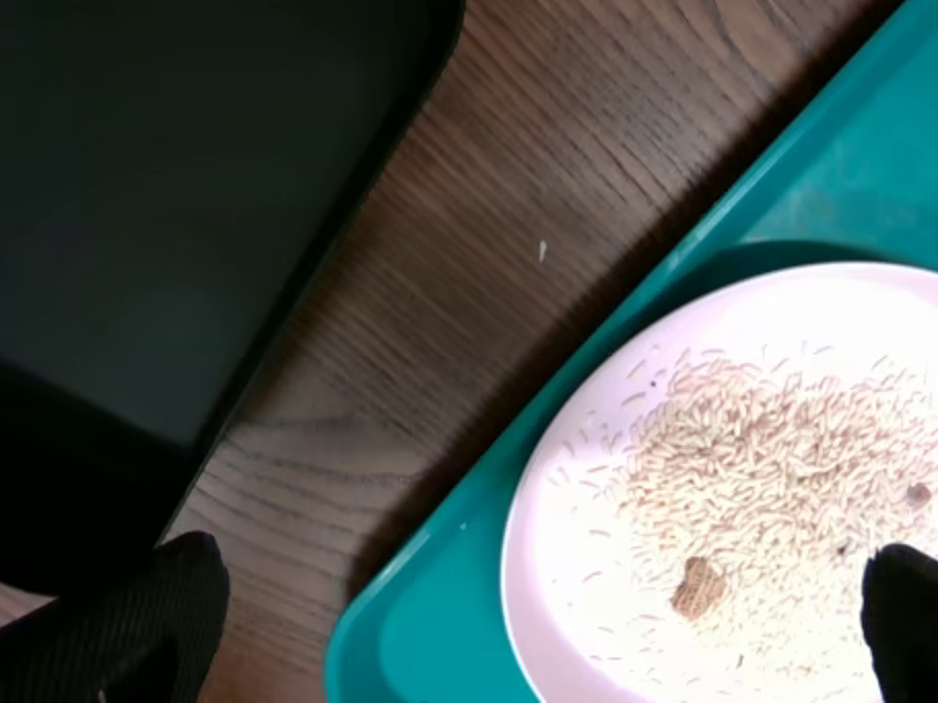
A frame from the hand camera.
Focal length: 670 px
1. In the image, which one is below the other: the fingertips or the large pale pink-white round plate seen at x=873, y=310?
the fingertips
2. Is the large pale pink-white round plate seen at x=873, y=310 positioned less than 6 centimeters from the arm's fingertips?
no
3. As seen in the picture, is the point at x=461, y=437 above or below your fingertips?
above
